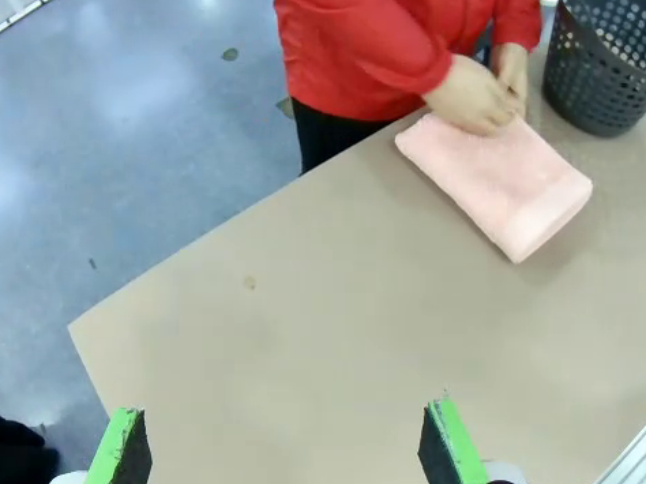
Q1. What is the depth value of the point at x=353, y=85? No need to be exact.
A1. I'd say 29 in.

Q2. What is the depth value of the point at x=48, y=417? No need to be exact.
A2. I'd say 56 in.

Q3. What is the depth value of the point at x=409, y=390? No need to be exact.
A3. I'd say 23 in.

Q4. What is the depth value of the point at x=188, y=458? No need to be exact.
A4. I'd say 22 in.

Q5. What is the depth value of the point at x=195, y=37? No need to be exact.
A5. I'd say 87 in.

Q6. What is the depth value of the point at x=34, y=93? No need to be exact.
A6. I'd say 83 in.

